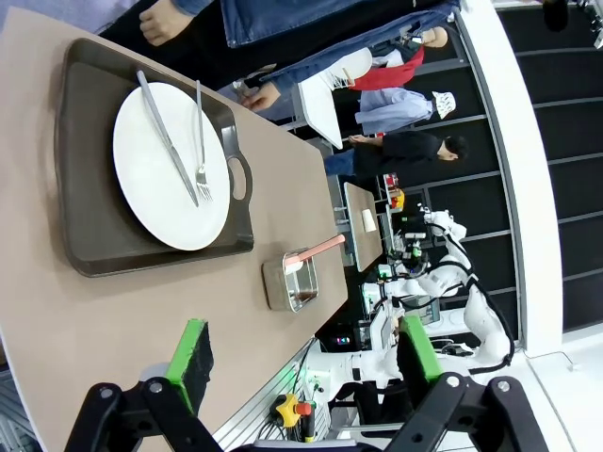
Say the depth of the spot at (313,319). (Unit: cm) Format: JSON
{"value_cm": 92.1}
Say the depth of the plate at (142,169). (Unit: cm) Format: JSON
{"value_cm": 41.4}
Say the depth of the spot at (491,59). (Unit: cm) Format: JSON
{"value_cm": 312.3}
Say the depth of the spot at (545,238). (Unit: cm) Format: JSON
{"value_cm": 304.9}
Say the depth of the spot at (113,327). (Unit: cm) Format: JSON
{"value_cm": 34.6}
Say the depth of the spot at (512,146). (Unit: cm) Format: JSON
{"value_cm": 313.8}
